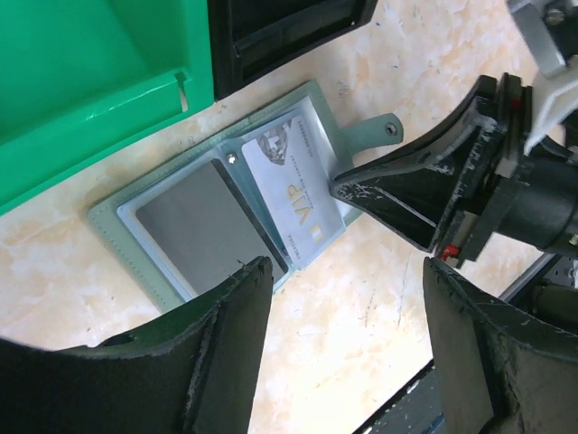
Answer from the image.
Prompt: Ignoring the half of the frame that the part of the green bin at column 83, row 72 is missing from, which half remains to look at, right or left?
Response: left

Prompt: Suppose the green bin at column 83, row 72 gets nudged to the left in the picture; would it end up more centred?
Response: no

